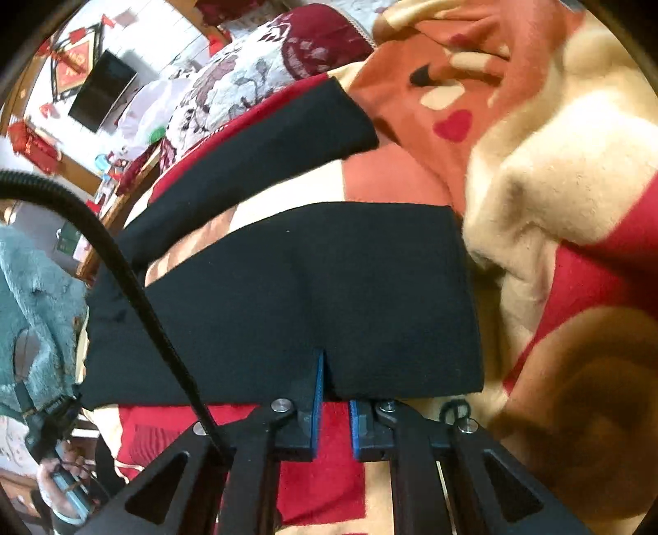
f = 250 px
Looking at the spot at pixel (200,145) and the spot at pixel (434,139), the camera sits closer to the spot at pixel (434,139).
From the viewpoint of this photo, the spot at pixel (492,172) is 0.071 m away.
The z-distance from the camera to the spot at pixel (288,187) is 0.183 m.
The photo places the spot at pixel (377,138) at a depth of 0.170 m.
The spot at pixel (211,355) is at a depth of 0.141 m.
The Euclidean distance from the spot at pixel (434,139) to the spot at pixel (377,138) measures 0.051 m.
In camera coordinates, the spot at pixel (364,337) has a depth of 0.104 m.
